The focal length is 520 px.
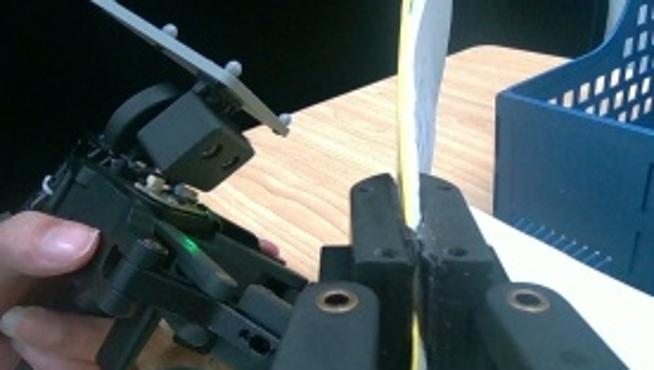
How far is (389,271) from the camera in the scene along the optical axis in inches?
3.08

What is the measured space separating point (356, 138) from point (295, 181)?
0.082 meters

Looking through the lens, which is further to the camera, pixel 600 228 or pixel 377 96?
pixel 377 96

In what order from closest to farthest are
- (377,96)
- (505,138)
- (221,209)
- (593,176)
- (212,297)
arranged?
(212,297) < (593,176) < (505,138) < (221,209) < (377,96)

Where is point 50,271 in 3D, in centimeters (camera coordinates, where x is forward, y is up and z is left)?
(17.0, -2.8, 8.8)

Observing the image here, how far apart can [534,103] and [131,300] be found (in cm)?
19.7

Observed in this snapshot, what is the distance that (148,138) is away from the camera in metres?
0.198

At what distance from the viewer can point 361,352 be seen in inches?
2.43

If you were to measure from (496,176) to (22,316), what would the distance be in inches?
9.11

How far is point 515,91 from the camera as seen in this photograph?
265 millimetres

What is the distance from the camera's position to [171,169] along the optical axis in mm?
198

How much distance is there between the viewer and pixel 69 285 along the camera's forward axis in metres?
0.195

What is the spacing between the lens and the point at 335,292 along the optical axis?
74mm

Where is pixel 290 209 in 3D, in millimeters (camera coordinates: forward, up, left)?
(362, -17, 25)

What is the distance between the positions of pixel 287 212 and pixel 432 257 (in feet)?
0.922

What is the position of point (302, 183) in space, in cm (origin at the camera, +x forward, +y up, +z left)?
(39.2, 0.1, 1.8)

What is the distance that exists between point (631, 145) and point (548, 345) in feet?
0.610

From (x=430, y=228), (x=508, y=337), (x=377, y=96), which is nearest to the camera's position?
(x=508, y=337)

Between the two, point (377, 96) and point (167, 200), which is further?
point (377, 96)

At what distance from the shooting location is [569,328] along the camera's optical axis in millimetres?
64

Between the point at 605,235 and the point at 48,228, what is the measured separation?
0.768 ft

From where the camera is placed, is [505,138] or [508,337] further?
[505,138]

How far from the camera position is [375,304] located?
0.232 feet
